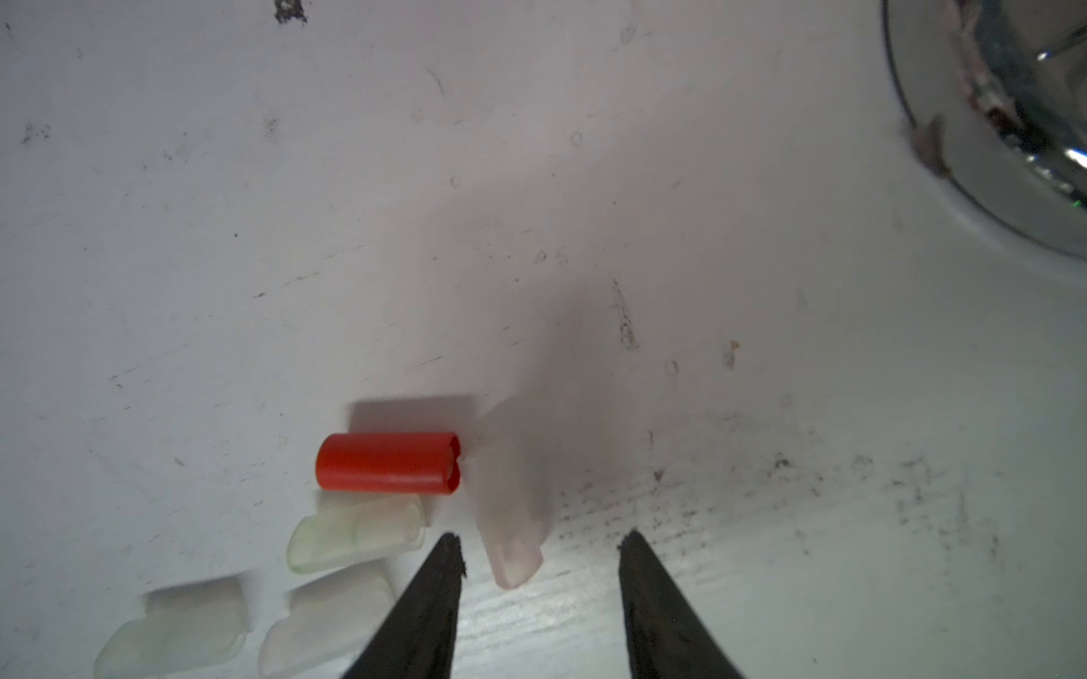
What's the camera's distance to the red cap at pixel 364,463, in inches? Digits only.
4.3
What's the camera depth reading for the translucent whitish pen cap at pixel 368,531, in inches? Digits only.
4.8
Edge to edge, how wide is the translucent whitish pen cap at pixel 368,531, in inches? Digits only.
0.7
